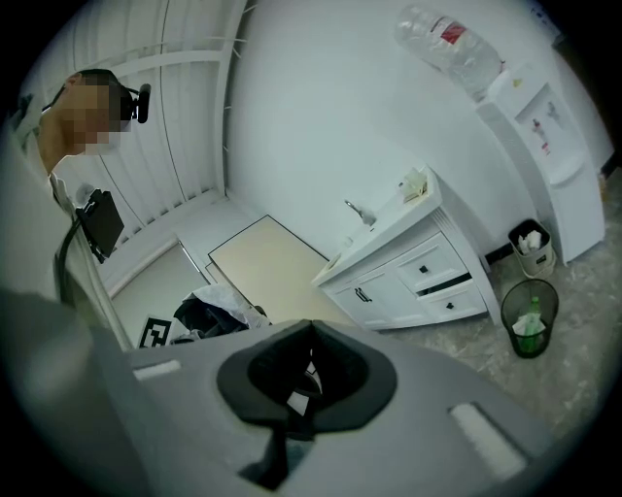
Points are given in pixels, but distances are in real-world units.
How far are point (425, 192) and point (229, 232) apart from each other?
221.8cm

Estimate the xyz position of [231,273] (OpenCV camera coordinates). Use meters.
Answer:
(-0.808, 0.276, 1.354)

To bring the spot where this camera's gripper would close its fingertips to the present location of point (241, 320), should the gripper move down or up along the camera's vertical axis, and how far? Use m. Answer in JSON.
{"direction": "down", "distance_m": 0.220}

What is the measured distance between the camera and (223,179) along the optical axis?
1974 mm

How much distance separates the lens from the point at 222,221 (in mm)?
2033

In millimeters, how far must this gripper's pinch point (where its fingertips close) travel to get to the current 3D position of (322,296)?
1365

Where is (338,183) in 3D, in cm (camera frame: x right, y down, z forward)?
(20.2, -47.1, 105.1)

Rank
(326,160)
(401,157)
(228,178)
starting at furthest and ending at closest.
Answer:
(228,178)
(326,160)
(401,157)

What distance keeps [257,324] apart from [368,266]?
22.86 inches

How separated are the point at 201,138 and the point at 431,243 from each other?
99.47 inches

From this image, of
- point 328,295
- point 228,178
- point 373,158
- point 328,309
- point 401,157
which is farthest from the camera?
point 228,178

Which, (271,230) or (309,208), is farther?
(271,230)

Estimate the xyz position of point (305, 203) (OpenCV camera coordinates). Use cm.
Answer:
(-6.2, -41.0, 137.3)

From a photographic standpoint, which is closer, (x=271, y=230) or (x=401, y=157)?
(x=401, y=157)

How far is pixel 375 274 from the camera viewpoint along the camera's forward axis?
726mm

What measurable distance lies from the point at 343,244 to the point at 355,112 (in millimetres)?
1011

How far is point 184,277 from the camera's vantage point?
1.674 metres

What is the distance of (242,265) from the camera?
1424 mm

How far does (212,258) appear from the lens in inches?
54.93

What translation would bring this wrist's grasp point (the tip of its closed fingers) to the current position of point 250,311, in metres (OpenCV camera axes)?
(-0.232, 0.200, 0.408)

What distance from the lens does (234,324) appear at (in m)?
0.479

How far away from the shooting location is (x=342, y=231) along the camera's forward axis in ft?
4.266

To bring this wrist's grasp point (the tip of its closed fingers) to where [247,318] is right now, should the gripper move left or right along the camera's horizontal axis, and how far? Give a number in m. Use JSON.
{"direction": "left", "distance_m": 0.227}

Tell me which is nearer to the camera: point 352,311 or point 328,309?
point 352,311

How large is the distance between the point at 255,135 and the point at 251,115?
0.715 feet

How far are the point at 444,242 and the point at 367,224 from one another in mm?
652

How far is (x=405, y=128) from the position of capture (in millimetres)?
586
